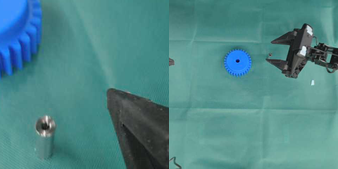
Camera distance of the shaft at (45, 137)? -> 16.8 centimeters
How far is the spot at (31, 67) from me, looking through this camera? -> 24.0 centimeters
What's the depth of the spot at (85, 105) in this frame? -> 22.8 centimeters
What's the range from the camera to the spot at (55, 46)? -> 25.2 centimeters
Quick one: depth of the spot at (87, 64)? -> 24.6 centimeters
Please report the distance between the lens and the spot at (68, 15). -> 26.9 centimeters
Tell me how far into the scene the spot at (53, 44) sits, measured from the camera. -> 25.3 centimeters
